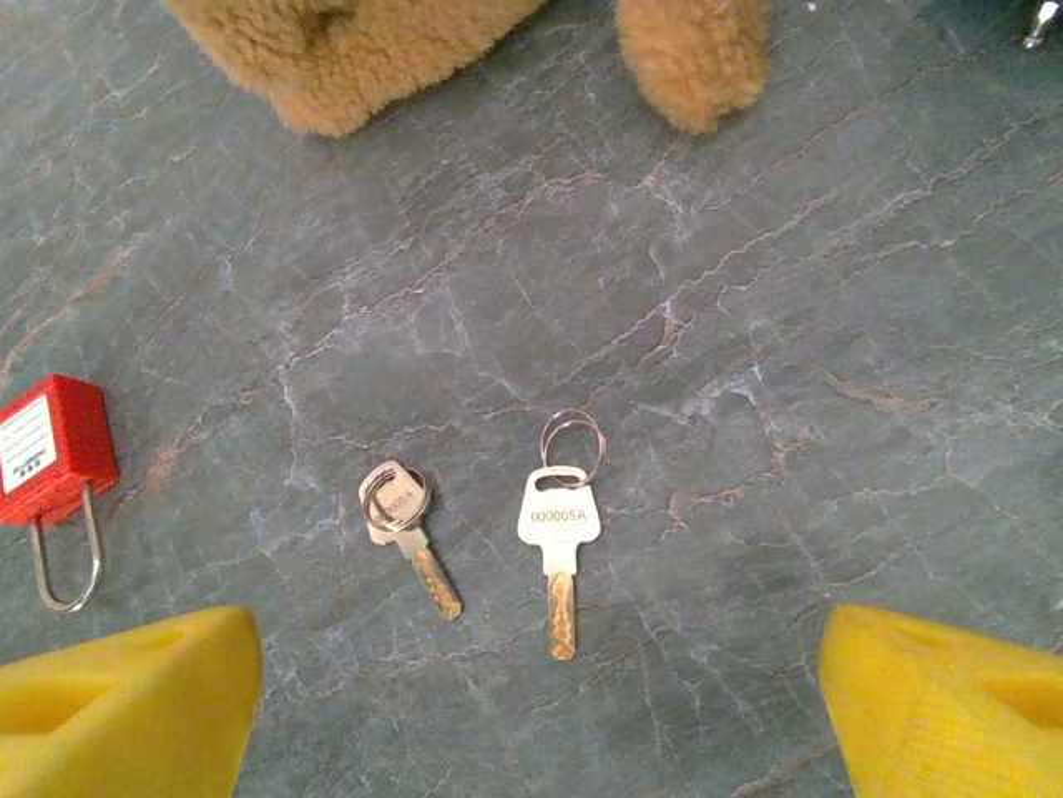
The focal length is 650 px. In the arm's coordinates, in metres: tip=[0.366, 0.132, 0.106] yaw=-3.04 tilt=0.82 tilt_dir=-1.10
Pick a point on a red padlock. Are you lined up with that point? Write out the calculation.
Red padlock: at (57, 449)
Spot straight below the gripper: (659, 616)
Error right in the image ≈ -0.213 m
Error up in the image ≈ 0.055 m
Image right, in the arm's axes = (cos(yaw), sin(yaw)) = (cos(-3.04), sin(-3.04)) = (-0.995, -0.101)
Image up, in the arm's axes = (-sin(yaw), cos(yaw)) = (0.101, -0.995)
Move = error right × image right + error up × image up = -0.213 × (-0.995, -0.101) + 0.055 × (0.101, -0.995) = (0.217, -0.033) m
New position = tip + move = (0.366, 0.132) + (0.217, -0.033) = (0.583, 0.099) m
Length of the move = √(0.217² + (-0.033)²) = 0.219 m
Lined up (within 0.02 m)? 0.219 ≥ 0.02, so no
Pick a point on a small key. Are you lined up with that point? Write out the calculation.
Small key: at (401, 499)
Spot straight below the gripper: (659, 616)
Error right in the image ≈ -0.078 m
Error up in the image ≈ 0.033 m
Image right, in the arm's axes = (cos(yaw), sin(yaw)) = (cos(-3.04), sin(-3.04)) = (-0.995, -0.101)
Image up, in the arm's axes = (-sin(yaw), cos(yaw)) = (0.101, -0.995)
Move = error right × image right + error up × image up = -0.078 × (-0.995, -0.101) + 0.033 × (0.101, -0.995) = (0.081, -0.025) m
New position = tip + move = (0.366, 0.132) + (0.081, -0.025) = (0.447, 0.107) m
Length of the move = √(0.081² + (-0.025)²) = 0.085 m
Lined up (within 0.02 m)? 0.085 ≥ 0.02, so no
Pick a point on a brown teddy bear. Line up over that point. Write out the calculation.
Brown teddy bear: at (329, 62)
Spot straight below the gripper: (659, 616)
Error right in the image ≈ -0.094 m
Error up in the image ≈ 0.176 m
Image right, in the arm's axes = (cos(yaw), sin(yaw)) = (cos(-3.04), sin(-3.04)) = (-0.995, -0.101)
Image up, in the arm's axes = (-sin(yaw), cos(yaw)) = (0.101, -0.995)
Move = error right × image right + error up × image up = -0.094 × (-0.995, -0.101) + 0.176 × (0.101, -0.995) = (0.111, -0.166) m
New position = tip + move = (0.366, 0.132) + (0.111, -0.166) = (0.477, -0.034) m
Length of the move = √(0.111² + (-0.166)²) = 0.200 m
Lined up already (within 0.02 m)? 0.200 ≥ 0.02, so no
